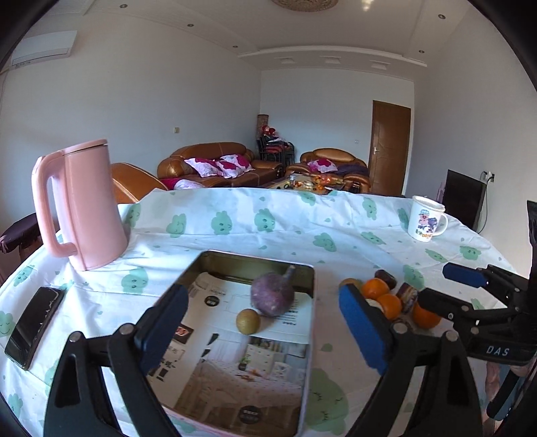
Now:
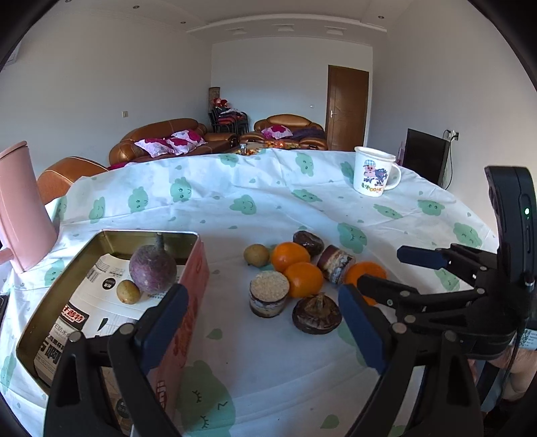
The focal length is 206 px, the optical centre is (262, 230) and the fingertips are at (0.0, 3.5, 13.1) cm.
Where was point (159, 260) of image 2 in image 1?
[288, 288]
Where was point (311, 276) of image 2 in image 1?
[395, 304]
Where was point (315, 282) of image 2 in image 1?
[397, 309]
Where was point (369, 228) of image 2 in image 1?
[424, 269]
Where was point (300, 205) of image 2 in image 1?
[371, 247]
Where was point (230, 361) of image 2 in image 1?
[341, 367]
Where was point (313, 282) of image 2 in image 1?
[396, 309]
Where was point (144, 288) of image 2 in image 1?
[267, 311]
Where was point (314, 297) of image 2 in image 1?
[398, 319]
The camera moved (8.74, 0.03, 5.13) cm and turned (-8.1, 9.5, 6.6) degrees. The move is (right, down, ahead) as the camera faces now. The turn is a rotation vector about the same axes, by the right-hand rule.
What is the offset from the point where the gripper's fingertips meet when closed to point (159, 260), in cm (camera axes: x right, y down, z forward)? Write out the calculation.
Same point in image 1: (288, 288)
Lens distortion: too large to triangulate
Estimated depth ~ 17.4 cm
Right of the camera ~ -9.7 cm
Down from the camera ~ 2.8 cm
Offset = (right, down, depth) - fingertips = (-9.7, 2.8, 17.4) - (0.0, 3.5, 13.1) = (-9.7, -0.7, 4.3) cm
Between the fingers? no
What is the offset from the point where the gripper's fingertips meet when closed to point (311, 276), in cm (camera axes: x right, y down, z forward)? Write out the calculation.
Same point in image 1: (395, 304)
Lens distortion: too large to triangulate
Estimated depth ~ 18.0 cm
Right of the camera ~ 4.4 cm
Down from the camera ~ 4.2 cm
Offset = (right, down, depth) - fingertips = (4.4, 4.2, 18.0) - (0.0, 3.5, 13.1) = (4.4, 0.7, 4.9) cm
Between the fingers? no
